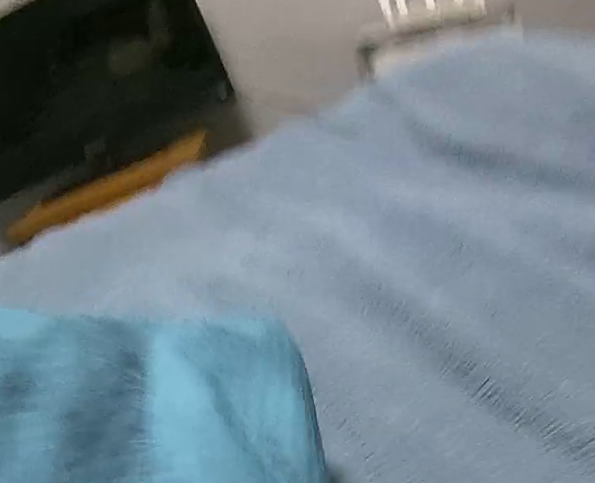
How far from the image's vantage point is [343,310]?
0.40 m

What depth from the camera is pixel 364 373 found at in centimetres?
33.7

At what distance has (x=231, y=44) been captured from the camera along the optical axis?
1422 mm

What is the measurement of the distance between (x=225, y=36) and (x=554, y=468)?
1354 millimetres

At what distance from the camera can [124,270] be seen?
57.2 centimetres

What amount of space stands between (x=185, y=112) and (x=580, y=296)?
1188 millimetres

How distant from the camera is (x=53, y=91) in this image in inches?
52.13

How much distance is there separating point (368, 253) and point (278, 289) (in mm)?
73

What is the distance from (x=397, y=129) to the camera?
62.2 cm

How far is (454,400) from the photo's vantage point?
291 mm

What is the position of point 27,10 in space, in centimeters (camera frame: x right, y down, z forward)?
(-59.6, -58.1, 124.2)

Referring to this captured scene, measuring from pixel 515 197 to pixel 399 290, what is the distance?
0.392 ft

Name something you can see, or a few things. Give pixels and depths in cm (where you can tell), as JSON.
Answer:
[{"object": "bed cover", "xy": [563, 272], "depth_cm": 34.0}, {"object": "garment", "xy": [72, 464]}]

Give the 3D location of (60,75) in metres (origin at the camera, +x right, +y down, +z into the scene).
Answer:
(-0.536, -0.417, 1.312)

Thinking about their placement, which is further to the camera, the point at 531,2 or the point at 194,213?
the point at 531,2

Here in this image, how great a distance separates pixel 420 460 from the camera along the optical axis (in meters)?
0.27

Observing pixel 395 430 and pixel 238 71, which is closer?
pixel 395 430

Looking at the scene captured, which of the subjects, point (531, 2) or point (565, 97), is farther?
point (531, 2)
